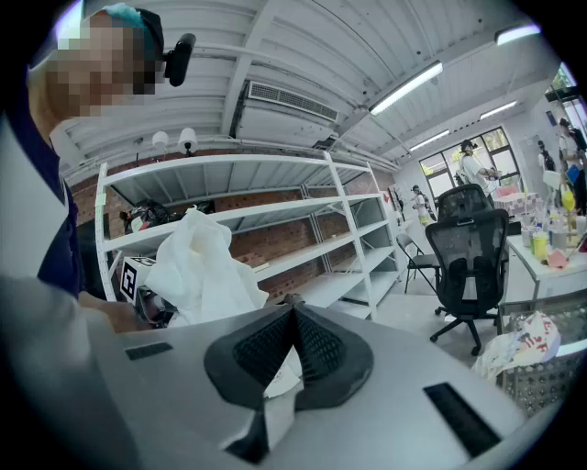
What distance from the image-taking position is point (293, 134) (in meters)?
1.681

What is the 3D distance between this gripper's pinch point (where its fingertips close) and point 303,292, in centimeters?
140.0

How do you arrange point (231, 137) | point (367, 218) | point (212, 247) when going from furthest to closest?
point (367, 218) > point (231, 137) > point (212, 247)

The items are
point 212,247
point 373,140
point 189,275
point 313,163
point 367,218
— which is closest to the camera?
point 189,275

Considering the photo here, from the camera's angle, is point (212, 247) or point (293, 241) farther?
point (293, 241)

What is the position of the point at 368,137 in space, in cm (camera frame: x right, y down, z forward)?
(169.9, -225.0, 258.9)

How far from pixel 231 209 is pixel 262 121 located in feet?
3.565

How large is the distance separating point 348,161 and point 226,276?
3199mm

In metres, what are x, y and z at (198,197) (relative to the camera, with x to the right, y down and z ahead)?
(-0.963, -0.373, 1.210)

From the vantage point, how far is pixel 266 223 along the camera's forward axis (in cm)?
151.8

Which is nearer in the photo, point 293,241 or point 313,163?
point 313,163

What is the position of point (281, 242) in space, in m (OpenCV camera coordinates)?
(-0.160, 0.096, 1.657)

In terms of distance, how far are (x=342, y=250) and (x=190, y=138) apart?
91.94 inches

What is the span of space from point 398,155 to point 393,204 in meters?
2.106

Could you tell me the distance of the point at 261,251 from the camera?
151.6 centimetres

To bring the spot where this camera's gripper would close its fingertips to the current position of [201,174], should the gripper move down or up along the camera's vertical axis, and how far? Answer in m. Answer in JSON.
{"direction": "up", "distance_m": 0.520}

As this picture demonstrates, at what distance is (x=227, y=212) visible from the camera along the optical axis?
31.19 inches

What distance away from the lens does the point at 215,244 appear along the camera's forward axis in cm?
16.5

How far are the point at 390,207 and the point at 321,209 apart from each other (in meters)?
1.354

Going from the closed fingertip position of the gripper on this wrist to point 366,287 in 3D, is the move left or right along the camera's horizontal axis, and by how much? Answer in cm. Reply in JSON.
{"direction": "right", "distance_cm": 78.0}

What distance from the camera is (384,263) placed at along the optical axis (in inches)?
81.68

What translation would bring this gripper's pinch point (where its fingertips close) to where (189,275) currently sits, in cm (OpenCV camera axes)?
(-11.1, -0.7, 2.4)

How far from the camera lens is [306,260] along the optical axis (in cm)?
102.0

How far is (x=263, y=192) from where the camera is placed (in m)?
1.632

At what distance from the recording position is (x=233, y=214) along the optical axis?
81.1 centimetres

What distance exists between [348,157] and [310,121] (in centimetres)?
129.3

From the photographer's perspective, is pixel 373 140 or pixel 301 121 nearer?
pixel 301 121
